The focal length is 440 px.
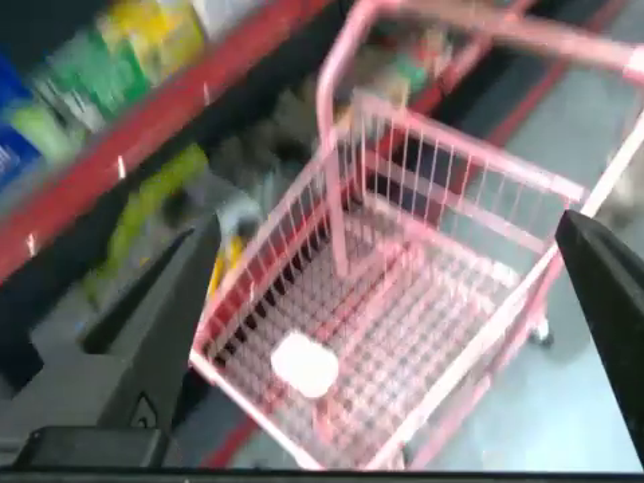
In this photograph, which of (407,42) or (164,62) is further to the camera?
(407,42)

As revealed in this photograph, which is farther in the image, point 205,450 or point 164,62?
point 205,450

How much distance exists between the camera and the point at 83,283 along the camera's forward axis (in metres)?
0.939

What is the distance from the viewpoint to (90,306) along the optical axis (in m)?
0.915

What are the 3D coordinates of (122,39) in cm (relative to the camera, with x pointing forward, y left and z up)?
(56.1, 24.7, 25.1)

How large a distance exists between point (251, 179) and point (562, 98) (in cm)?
121.6

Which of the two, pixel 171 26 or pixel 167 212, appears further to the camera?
pixel 167 212

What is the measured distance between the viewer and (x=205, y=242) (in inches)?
4.99

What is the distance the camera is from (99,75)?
21.22 inches

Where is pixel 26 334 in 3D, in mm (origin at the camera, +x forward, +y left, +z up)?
(925, 595, -188)

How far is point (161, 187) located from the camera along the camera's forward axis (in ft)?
3.059

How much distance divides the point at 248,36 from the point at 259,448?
102.7 centimetres

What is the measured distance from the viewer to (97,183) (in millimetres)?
555

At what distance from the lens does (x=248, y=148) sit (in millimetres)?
1006

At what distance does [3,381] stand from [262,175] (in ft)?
2.146

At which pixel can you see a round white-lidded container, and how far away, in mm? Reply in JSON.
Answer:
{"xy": [305, 365], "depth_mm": 594}

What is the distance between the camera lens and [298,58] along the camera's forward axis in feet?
3.490

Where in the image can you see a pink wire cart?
[463, 269]

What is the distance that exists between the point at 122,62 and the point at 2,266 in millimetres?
277
